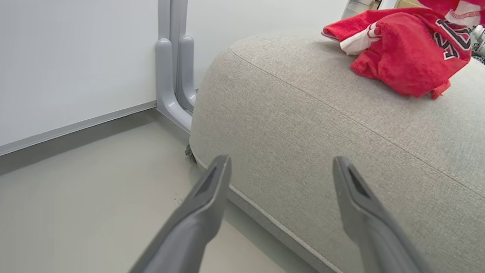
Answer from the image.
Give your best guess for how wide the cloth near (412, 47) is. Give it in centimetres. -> 11
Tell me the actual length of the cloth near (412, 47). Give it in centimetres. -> 18
